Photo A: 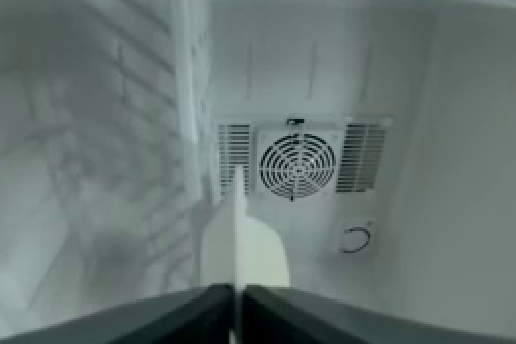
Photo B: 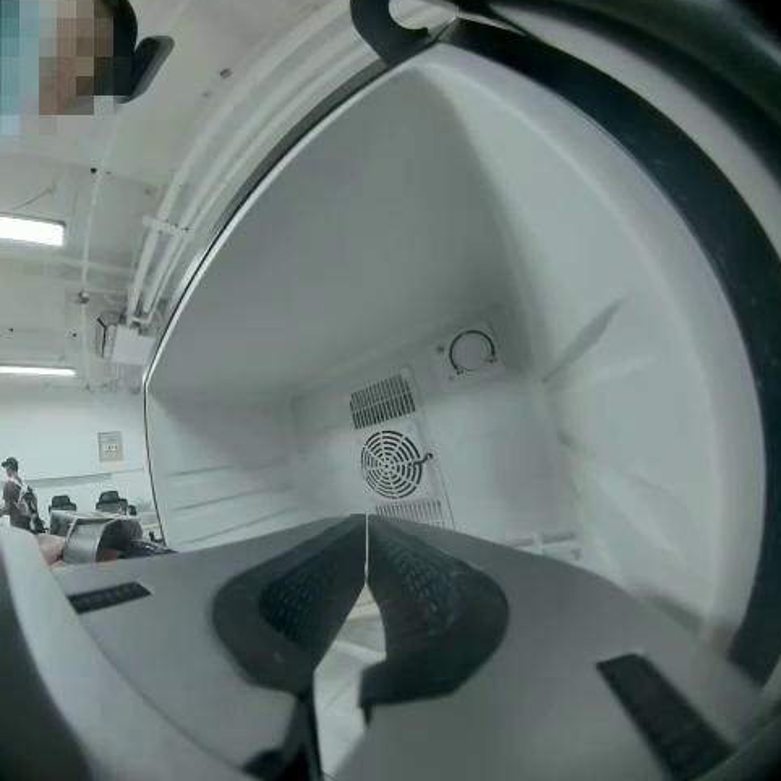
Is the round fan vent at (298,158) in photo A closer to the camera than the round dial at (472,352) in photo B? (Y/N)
N

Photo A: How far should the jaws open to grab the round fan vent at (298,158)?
0.082m

